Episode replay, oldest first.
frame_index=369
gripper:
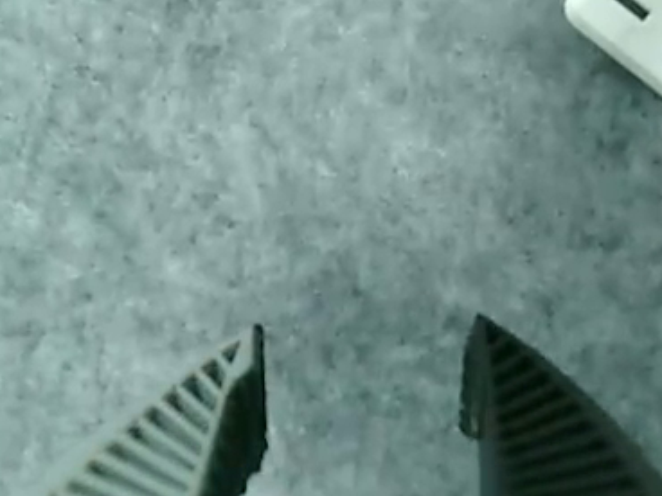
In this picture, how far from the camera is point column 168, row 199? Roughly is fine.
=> 15 cm.
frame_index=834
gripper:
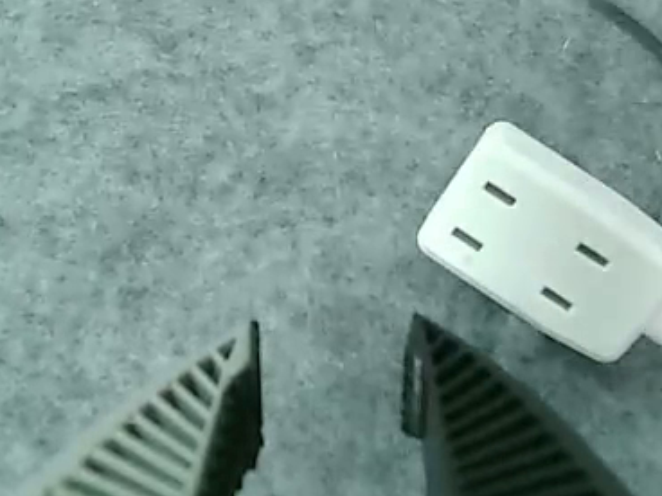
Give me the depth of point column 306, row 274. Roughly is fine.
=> 18 cm.
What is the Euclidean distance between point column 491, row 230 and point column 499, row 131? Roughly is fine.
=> 2 cm.
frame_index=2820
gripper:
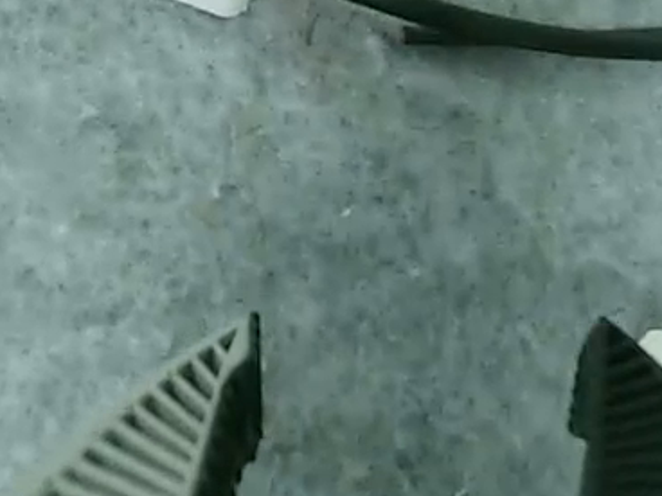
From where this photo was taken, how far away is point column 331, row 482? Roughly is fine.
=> 15 cm.
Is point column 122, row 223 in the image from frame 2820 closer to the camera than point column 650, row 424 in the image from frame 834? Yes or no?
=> Yes.
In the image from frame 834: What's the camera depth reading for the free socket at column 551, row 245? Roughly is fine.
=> 16 cm.
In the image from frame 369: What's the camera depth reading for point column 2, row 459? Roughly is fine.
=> 15 cm.
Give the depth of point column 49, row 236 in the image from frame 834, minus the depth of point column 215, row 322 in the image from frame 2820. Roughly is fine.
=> 3 cm.
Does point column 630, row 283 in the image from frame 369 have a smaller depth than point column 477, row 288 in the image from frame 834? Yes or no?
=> Yes.
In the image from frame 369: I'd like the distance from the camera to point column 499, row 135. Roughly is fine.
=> 15 cm.
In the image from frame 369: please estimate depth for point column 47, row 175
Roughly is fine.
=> 15 cm.
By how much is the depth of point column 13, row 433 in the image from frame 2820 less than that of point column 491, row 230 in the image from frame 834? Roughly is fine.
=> 2 cm.
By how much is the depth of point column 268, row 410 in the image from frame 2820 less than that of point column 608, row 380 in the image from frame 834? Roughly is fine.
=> 3 cm.
